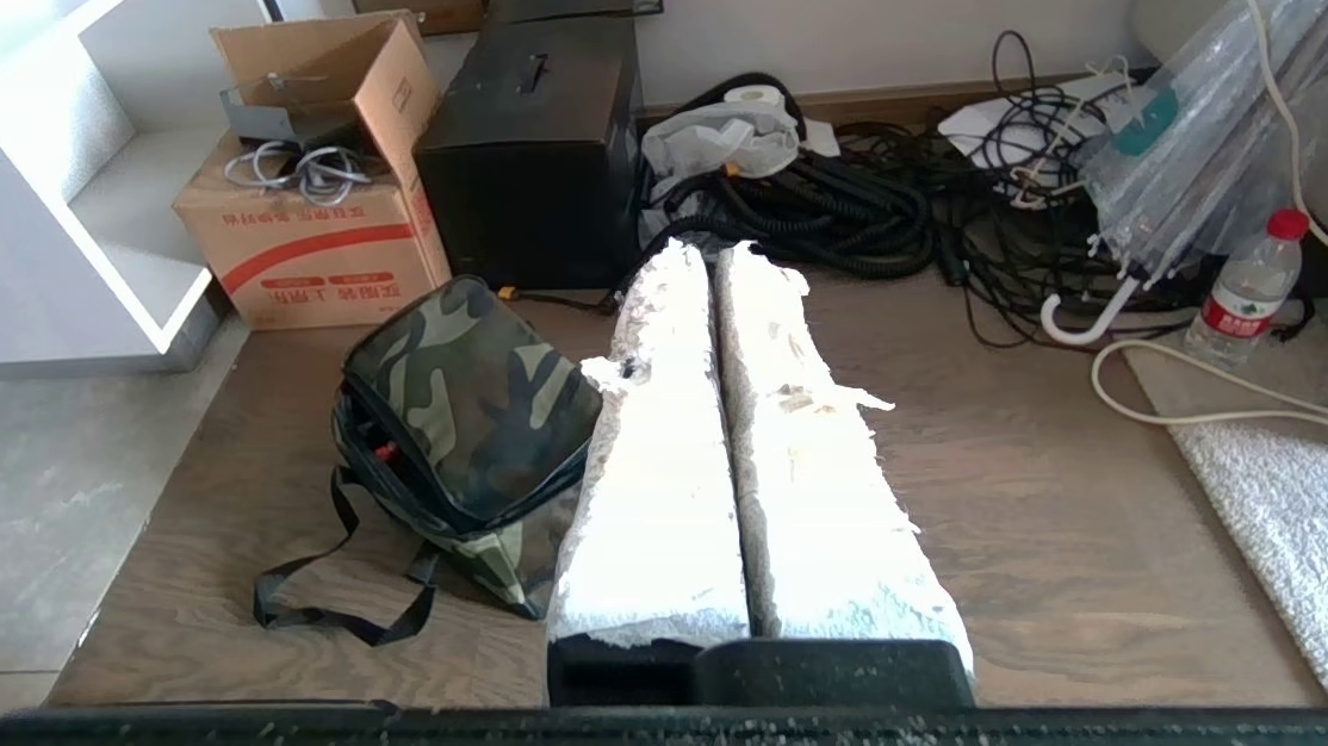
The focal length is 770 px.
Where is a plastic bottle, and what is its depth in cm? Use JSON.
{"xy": [1263, 267], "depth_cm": 81.4}
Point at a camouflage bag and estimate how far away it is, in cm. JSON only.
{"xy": [467, 408], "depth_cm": 76.6}
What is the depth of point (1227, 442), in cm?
83.4
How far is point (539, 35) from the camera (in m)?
1.19
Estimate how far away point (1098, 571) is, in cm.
75.2
